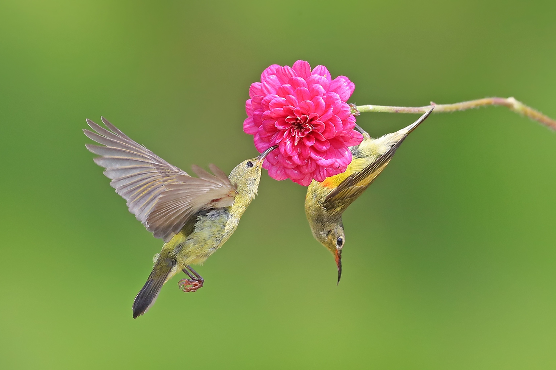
Operator: Give me the depth of the point at (282, 163). I need it in mm.
Robot: 296 millimetres
Operator: Tell me the distance between the camera and the point at (302, 89). I need it in mm.
Robot: 284 millimetres
Operator: What's the depth to the pink flower at (302, 121)? I need it in mm.
Robot: 287 millimetres
Operator: Tell me how far into the scene the point at (319, 90) sits, measured from the camera. I need it in mm.
Robot: 285 millimetres
Operator: distance from camera to the point at (335, 140)? I need it in mm.
Robot: 295 millimetres
